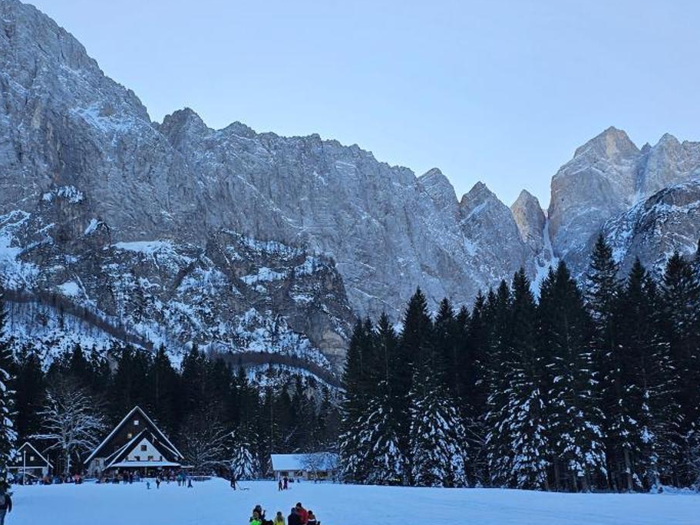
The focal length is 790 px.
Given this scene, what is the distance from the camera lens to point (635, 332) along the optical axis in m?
58.2

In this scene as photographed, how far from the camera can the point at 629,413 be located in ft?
182

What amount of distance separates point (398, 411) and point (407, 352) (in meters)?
6.38

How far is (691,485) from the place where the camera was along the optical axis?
194ft

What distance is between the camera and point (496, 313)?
71847 mm

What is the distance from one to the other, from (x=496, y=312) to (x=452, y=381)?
23.9 feet

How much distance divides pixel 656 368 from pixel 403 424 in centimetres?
2109

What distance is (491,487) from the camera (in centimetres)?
6207

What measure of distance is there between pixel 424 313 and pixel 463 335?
621cm

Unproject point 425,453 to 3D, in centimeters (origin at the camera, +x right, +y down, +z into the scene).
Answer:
(566, 1492, 6184)

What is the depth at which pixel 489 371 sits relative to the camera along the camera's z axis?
63.2 m

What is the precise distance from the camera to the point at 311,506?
37384 mm

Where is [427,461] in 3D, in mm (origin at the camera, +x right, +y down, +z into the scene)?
(5836, 15552, 61732)

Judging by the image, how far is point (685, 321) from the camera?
65064 mm

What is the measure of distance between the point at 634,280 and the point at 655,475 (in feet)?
50.2

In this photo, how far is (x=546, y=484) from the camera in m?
57.5

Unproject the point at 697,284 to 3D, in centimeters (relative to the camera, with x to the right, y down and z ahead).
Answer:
(3055, 221, 7514)

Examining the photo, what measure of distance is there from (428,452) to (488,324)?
1475 centimetres
